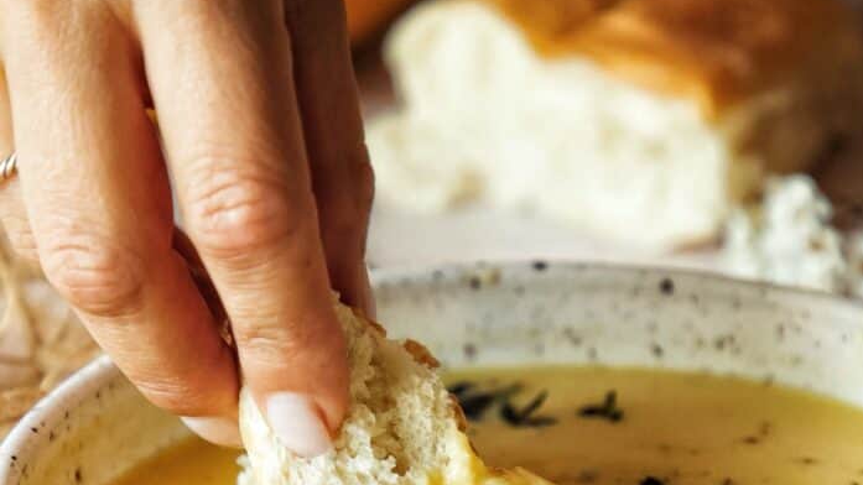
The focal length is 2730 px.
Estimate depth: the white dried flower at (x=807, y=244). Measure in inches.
25.9 in or so.
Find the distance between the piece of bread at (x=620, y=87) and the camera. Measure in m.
The camera is 0.698 m from the piece of bread at (x=620, y=87).
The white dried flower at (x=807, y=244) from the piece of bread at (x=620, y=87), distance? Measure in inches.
Around 2.9 in.
